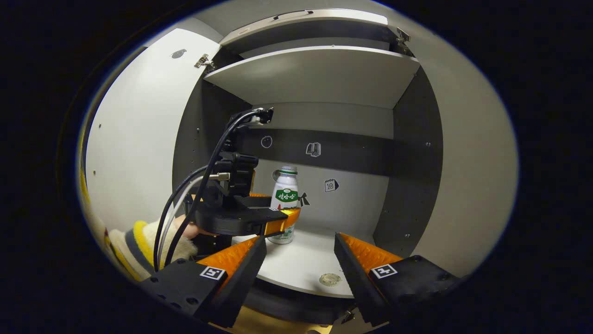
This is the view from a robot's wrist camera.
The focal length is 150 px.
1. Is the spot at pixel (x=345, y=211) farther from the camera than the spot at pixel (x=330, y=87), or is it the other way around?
The spot at pixel (x=345, y=211).
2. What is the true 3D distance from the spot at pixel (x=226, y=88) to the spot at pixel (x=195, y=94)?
11.3 centimetres.
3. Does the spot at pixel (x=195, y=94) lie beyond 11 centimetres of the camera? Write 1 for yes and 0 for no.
1
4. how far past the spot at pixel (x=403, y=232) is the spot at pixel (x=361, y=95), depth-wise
12.8 centimetres.
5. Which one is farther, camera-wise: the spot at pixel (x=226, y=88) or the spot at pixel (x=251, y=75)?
The spot at pixel (x=226, y=88).
